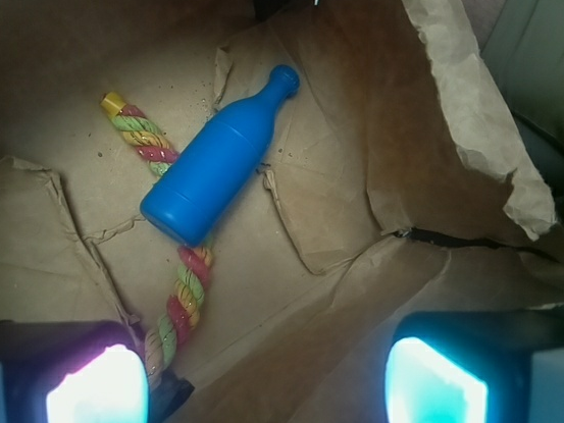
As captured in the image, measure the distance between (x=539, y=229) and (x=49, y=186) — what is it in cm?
19.2

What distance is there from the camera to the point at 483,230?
0.13 metres

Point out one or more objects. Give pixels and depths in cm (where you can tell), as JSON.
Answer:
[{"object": "crumpled brown paper bag", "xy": [432, 109]}, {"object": "multicolored rope", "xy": [183, 298]}, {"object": "blue bottle", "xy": [220, 159], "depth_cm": 14.2}]

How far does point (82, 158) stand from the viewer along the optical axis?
159mm

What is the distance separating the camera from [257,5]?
17.3 centimetres

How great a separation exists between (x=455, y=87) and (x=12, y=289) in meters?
0.20

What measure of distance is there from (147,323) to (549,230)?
169 mm

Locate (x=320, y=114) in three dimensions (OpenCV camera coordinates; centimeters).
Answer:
(2.2, -5.4, 19.2)

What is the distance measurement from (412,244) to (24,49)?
0.20 metres

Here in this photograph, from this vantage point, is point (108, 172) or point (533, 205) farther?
point (108, 172)

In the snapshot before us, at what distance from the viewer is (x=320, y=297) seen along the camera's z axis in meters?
0.19

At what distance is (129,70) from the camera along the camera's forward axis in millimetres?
162

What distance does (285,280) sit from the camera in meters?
0.19

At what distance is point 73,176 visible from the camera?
158 mm

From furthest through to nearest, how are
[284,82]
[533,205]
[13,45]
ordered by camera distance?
1. [284,82]
2. [13,45]
3. [533,205]

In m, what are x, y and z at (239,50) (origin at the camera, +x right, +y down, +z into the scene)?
(-0.022, -0.086, 0.179)

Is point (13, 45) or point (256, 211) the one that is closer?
point (13, 45)

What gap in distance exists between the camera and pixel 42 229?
0.15 metres
